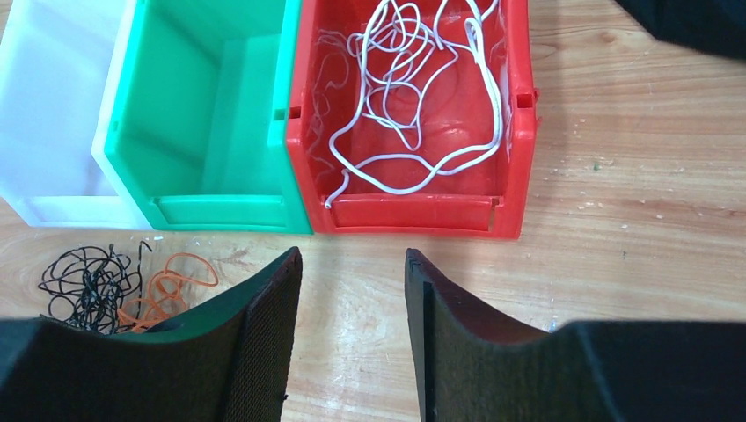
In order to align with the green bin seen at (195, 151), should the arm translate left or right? left
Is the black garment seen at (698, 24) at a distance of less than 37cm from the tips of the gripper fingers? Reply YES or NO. YES
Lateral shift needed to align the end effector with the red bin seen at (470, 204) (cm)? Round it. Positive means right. 6
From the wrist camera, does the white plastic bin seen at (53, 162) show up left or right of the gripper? left
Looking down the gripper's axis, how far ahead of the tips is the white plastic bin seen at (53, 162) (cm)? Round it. 14
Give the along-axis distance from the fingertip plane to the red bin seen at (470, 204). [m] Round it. 0.05
